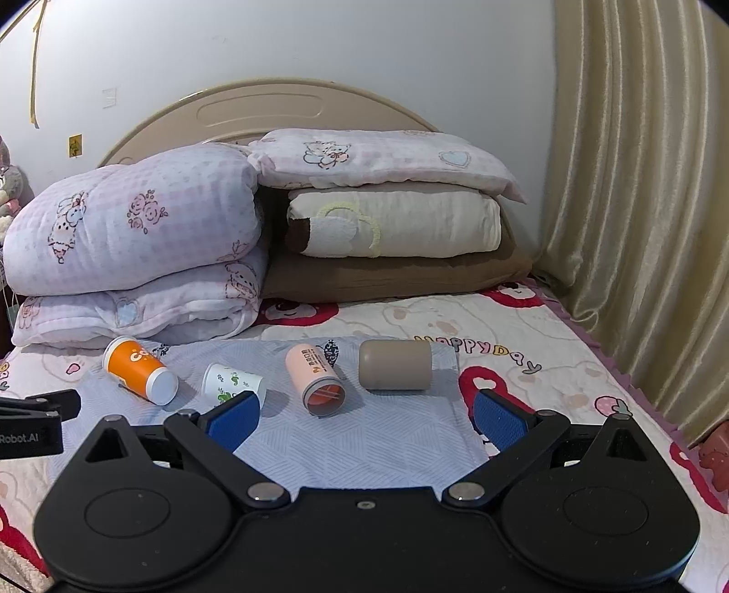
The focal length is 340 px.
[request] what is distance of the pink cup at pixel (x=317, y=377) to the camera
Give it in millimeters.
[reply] 442 mm
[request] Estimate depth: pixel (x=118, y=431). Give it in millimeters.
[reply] 69 mm
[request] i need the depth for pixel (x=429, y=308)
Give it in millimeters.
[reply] 743 mm
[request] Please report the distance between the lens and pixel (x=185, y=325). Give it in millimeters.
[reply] 588 mm
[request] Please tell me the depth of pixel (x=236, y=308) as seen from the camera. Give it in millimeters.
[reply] 606 mm
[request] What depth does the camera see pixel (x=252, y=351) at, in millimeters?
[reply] 576 mm
